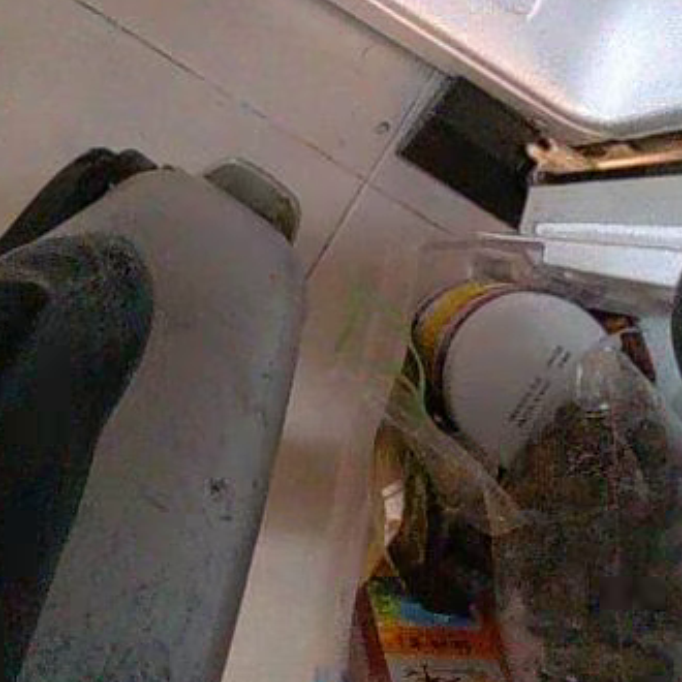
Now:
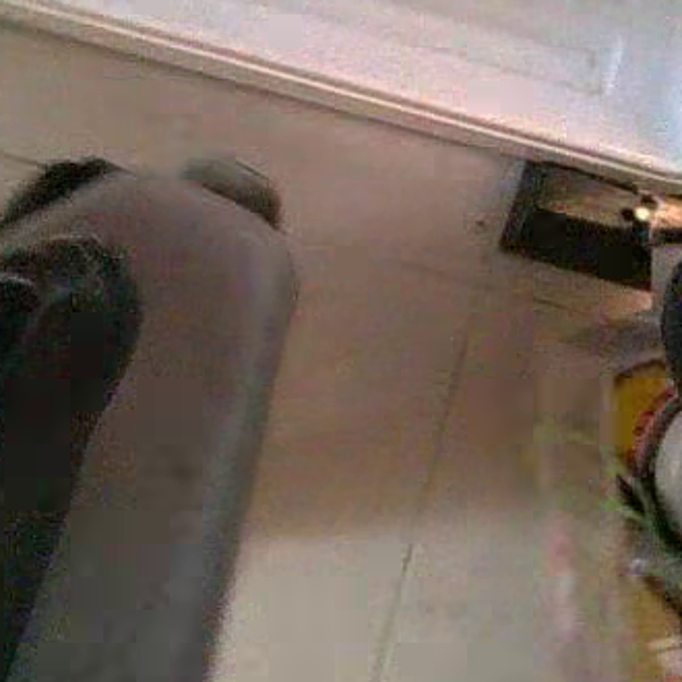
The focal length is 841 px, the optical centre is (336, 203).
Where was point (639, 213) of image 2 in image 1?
[531, 151]
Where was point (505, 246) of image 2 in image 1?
[401, 152]
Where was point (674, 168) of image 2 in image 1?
[573, 110]
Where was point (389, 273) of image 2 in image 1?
[287, 148]
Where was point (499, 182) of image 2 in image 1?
[412, 88]
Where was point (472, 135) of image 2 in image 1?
[398, 30]
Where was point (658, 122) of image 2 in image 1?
[570, 63]
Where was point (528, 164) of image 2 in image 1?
[447, 82]
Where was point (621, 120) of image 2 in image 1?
[535, 47]
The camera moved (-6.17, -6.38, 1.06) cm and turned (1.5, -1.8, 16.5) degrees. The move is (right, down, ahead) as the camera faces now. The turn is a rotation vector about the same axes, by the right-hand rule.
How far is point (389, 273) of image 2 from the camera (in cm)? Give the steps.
Match in image 1: (287, 148)
Lens distortion: small
Corrected for the turn = (287, 148) rotated by (-1.5, 1.8, -16.5) degrees = (303, 182)
Shift in y = 182 - 273 = -91 px
Pixels from centre = 182 - 203 = -21 px
Depth = (focal length * move down - pixels from centre * move ahead) / shift = (841 * (-6.38) - (-21) * 1.06) / (-91) = (-5365.58 - (-22.26)) / (-91) = -5343.32 / (-91) = 58.7 cm
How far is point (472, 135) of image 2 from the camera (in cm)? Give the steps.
Match in image 1: (398, 30)
Lens distortion: small
Corrected for the turn = (398, 30) rotated by (-1.5, 1.8, -16.5) degrees = (375, 38)
Shift in x = 375 - 472 = -97 px
Pixels from centre = 375 - 336 = 39 px
Depth = (focal length * move right - pixels from centre * move ahead) / shift = (841 * (-6.17) - 39 * 1.06) / (-97) = (-5188.97 - 41.34) / (-97) = -5230.31 / (-97) = 53.9 cm
